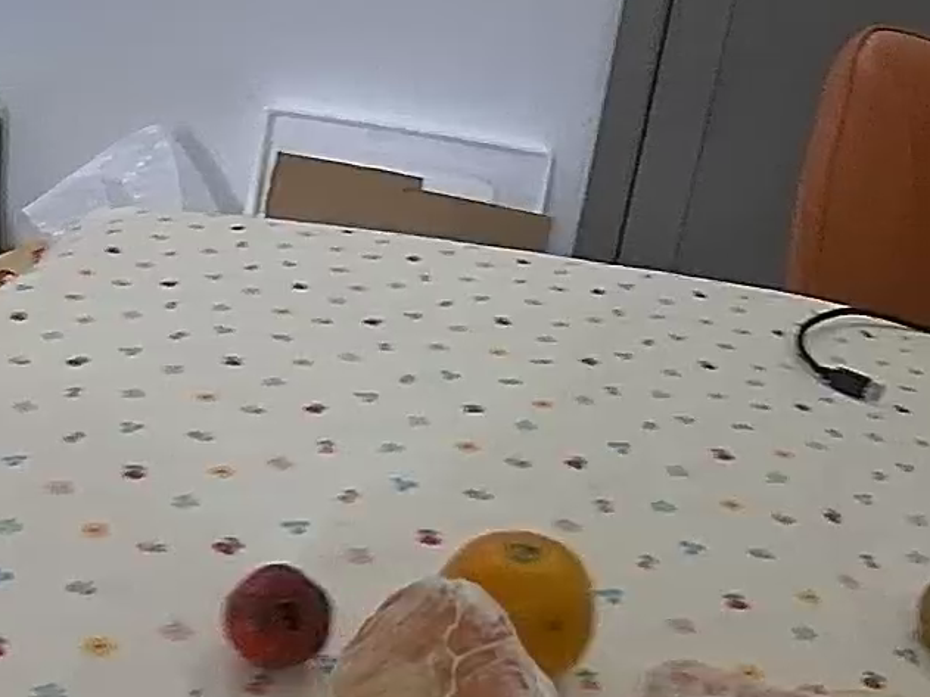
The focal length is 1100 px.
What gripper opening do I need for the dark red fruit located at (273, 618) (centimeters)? 2.4 cm
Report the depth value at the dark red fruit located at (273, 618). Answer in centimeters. 24.2 cm
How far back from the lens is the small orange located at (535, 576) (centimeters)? 24.8 cm
